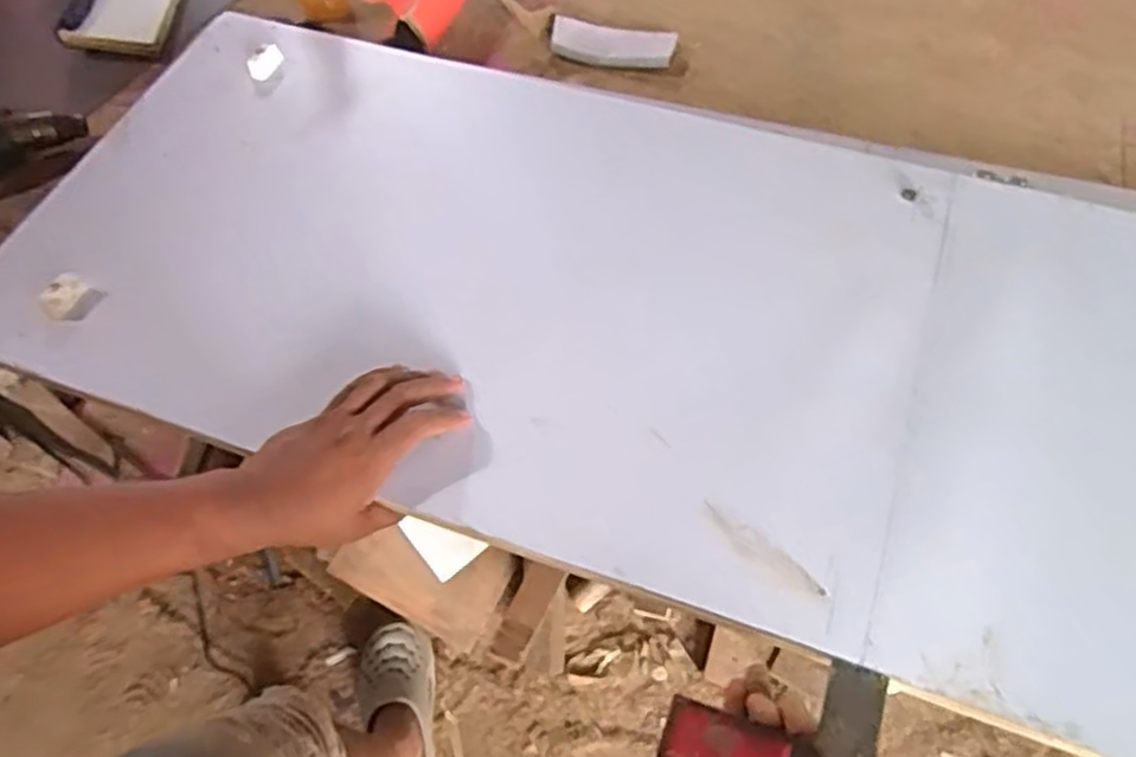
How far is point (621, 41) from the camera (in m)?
0.924
